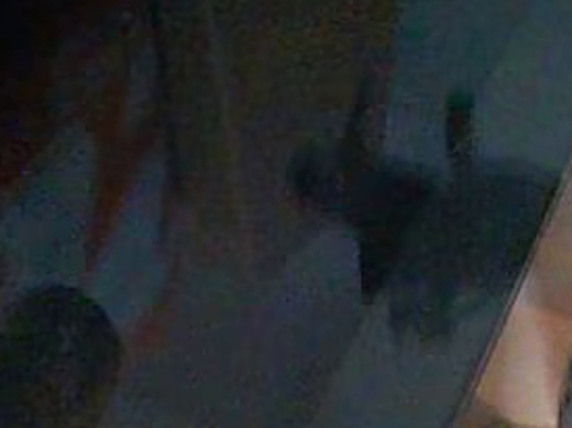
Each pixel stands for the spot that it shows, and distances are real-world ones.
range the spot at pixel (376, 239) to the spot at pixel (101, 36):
13 cm
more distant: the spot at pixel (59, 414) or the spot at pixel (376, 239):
the spot at pixel (376, 239)
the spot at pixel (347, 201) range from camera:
28 cm
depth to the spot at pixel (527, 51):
31 cm
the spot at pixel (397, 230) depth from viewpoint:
28 cm
